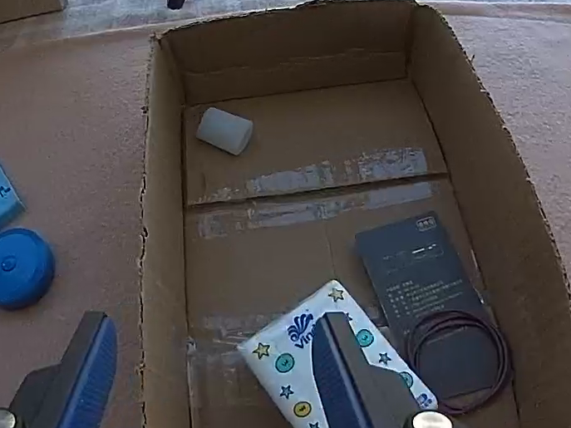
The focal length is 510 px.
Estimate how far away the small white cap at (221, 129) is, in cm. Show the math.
True size: about 3.4 cm
Edges: (199, 120), (249, 141)
Size in pixels = sqrt((249 - 199)^2 + (141 - 120)^2) = 54 px
Depth = focal length * true size / size in pixels = 510 * 3.4 / 54 = 32.1 cm
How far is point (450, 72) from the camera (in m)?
0.258
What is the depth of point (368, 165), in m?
0.286
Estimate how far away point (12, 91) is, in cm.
38.6
